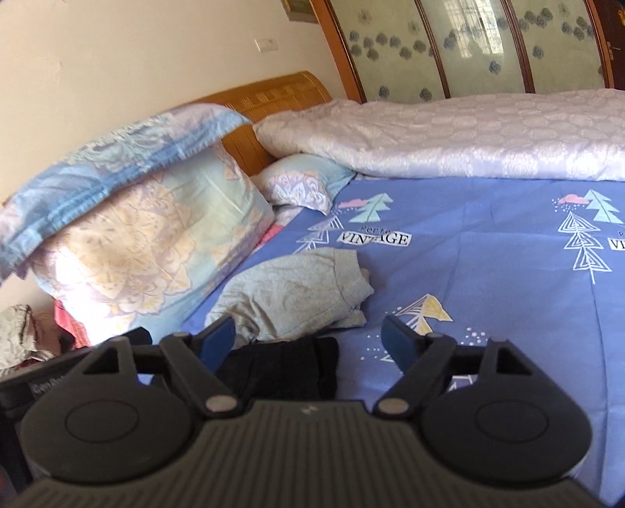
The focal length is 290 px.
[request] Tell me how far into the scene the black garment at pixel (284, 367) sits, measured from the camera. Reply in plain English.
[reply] Relative to the camera, the black garment at pixel (284, 367) sits at a depth of 13.2in.
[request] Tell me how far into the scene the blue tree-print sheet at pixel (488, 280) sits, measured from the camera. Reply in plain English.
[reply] Relative to the camera, the blue tree-print sheet at pixel (488, 280) sits at a depth of 15.6in.
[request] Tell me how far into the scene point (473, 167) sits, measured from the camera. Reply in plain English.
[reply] Relative to the camera, point (473, 167) sits at a depth of 26.2in.
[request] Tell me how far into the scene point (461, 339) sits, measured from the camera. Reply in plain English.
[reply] Relative to the camera, point (461, 339) sits at a depth of 13.3in.
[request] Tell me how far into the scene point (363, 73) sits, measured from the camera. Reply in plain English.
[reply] Relative to the camera, point (363, 73) sits at a depth of 72.4in.
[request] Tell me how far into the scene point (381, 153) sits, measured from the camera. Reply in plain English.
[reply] Relative to the camera, point (381, 153) sits at a depth of 34.0in.
